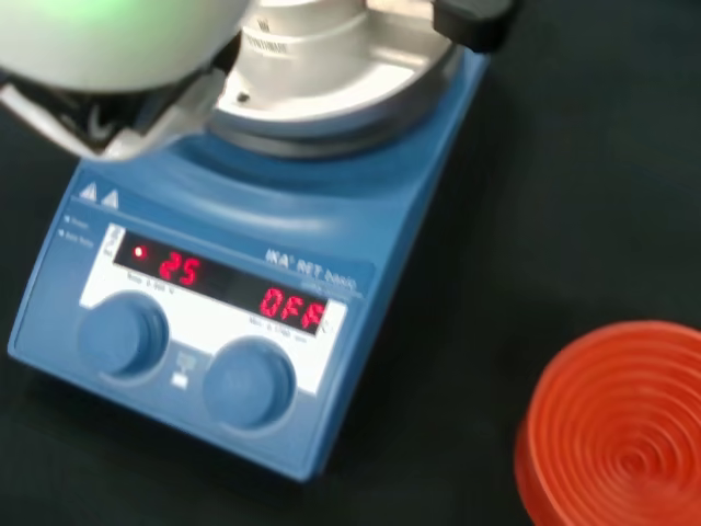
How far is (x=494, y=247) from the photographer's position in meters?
0.337

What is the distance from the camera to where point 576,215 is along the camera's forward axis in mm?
339

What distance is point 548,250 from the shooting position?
1.091 feet

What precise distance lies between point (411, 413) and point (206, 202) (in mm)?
132

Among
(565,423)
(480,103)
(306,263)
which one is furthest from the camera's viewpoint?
(480,103)

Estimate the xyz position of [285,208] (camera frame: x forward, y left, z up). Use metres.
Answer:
(0.289, 0.030, 0.024)

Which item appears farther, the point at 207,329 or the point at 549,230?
the point at 549,230

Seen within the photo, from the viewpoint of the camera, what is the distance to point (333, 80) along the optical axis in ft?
0.909

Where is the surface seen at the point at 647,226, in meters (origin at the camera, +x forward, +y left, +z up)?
(0.332, -0.145, 0.019)

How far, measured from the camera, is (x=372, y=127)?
0.938ft

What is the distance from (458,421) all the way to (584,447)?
5.7 centimetres

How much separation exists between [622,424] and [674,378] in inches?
1.09

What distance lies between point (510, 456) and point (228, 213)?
0.532 ft

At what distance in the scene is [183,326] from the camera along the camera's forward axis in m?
0.293

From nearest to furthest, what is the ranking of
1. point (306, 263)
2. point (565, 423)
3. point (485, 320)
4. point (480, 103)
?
point (565, 423), point (306, 263), point (485, 320), point (480, 103)

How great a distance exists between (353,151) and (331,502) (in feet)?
0.503

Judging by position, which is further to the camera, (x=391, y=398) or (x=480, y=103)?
(x=480, y=103)

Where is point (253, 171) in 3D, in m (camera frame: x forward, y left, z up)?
(0.300, 0.045, 0.042)

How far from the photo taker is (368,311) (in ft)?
0.906

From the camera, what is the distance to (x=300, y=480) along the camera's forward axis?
0.904ft

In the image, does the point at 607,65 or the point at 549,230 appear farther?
the point at 607,65

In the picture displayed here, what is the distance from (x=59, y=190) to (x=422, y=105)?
21.7 cm

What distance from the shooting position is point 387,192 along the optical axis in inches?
11.34
